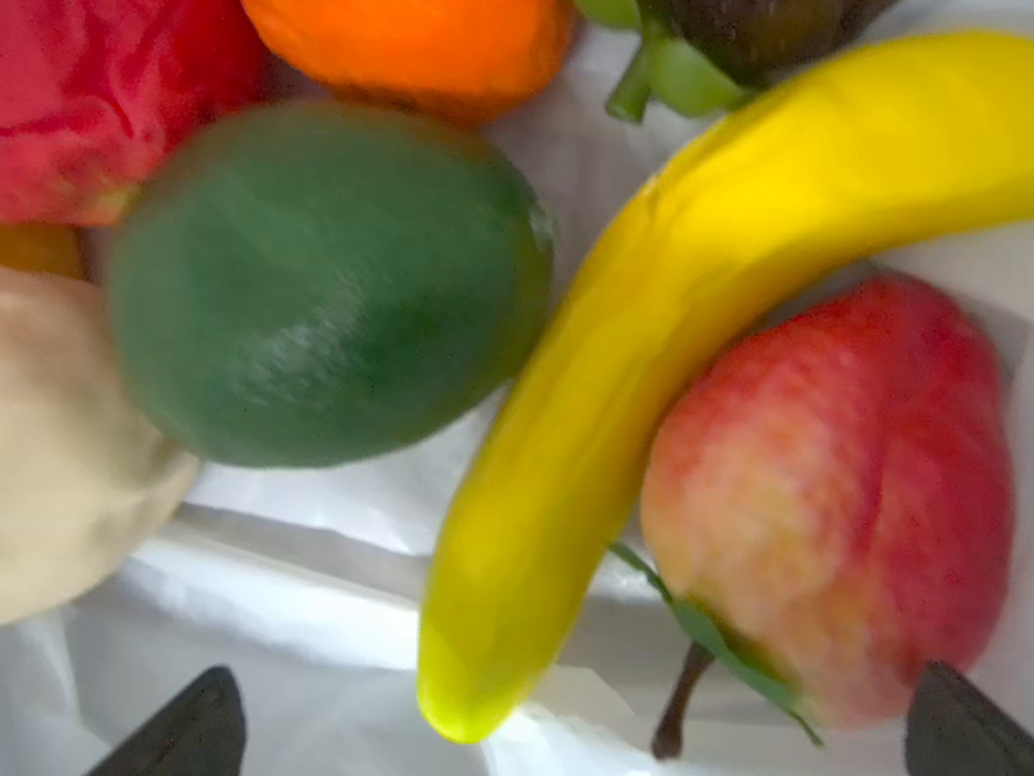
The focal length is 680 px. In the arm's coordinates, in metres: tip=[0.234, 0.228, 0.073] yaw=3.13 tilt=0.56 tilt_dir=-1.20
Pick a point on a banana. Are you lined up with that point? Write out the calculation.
Banana: at (778, 260)
Spot straight below the gripper: (629, 570)
Error right in the image ≈ 0.030 m
Error up in the image ≈ 0.060 m
Image right, in the arm's axes = (cos(yaw), sin(yaw)) = (cos(3.13), sin(3.13)) = (-1.000, 0.012)
Image up, in the arm's axes = (-sin(yaw), cos(yaw)) = (-0.012, -1.000)
Move = error right * image right + error up * image up = 0.030 * (-1.000, 0.012) + 0.060 * (-0.012, -1.000) = (-0.031, -0.060) m
Goal = tip + move = (0.234, 0.228) + (-0.031, -0.060) = (0.203, 0.168) m
Distance to move = sqrt((-0.031)^2 + (-0.060)^2) = 0.068 m
Lined up (within 0.02 m)? 0.068 >= 0.02, so no
